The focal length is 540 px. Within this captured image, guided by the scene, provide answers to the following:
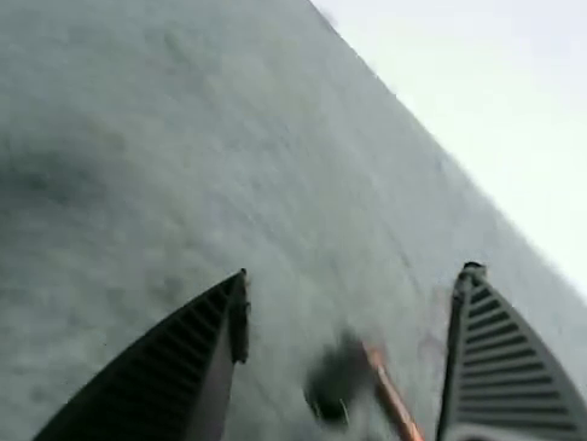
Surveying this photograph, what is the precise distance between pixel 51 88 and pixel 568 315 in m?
0.48

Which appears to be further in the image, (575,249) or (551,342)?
(575,249)

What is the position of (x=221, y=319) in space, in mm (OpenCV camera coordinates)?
(-15, 21, 117)

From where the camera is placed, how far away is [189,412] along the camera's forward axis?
8.9cm

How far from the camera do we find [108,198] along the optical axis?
0.21m

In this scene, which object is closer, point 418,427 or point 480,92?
point 418,427

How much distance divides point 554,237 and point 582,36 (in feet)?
0.60

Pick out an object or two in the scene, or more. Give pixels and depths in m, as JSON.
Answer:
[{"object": "bolt", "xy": [395, 408], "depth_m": 0.268}, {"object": "sleeve", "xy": [333, 381], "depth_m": 0.256}]

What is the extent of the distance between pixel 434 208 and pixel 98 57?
0.27 m

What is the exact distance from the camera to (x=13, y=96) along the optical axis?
8.02 inches

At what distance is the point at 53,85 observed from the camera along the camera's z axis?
0.22 m

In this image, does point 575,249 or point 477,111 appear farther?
point 575,249

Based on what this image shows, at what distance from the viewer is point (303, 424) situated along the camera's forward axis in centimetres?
23.1

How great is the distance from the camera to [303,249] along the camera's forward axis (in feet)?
0.94

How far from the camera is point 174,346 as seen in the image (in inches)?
4.17

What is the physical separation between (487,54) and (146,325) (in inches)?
13.50

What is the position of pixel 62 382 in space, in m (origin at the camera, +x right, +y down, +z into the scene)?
(-0.072, 0.051, 0.171)

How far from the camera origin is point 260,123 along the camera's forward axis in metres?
0.31
